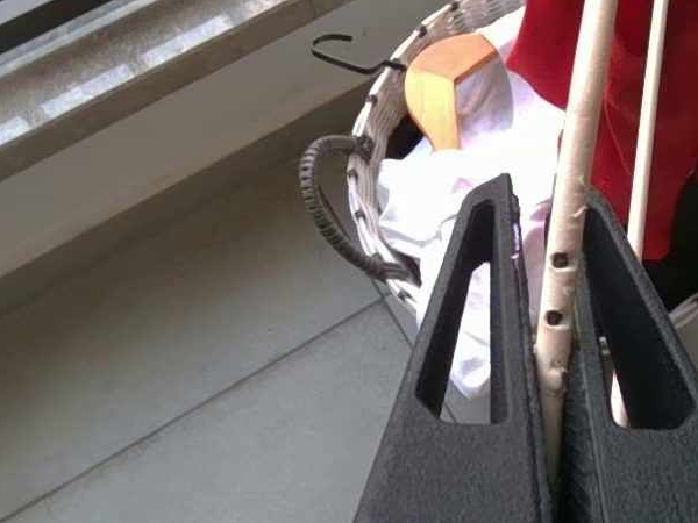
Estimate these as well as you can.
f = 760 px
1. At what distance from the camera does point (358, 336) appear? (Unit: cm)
96 cm.
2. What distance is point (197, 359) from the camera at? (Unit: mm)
991 mm from the camera.
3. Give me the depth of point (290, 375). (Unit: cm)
That's 96 cm.
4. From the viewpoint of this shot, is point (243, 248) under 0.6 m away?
no
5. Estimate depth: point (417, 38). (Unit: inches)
27 in or so.
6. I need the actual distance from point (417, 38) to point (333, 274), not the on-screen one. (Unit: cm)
Looks like 39 cm.
